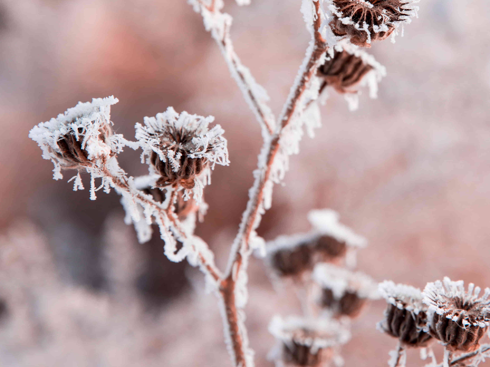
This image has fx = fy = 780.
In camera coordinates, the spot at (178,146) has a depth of 14.4 cm.
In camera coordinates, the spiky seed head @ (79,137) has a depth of 13.8 cm.
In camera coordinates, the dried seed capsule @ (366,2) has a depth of 13.7 cm.
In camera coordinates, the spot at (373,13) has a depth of 13.6 cm.
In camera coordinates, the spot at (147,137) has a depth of 14.3 cm.
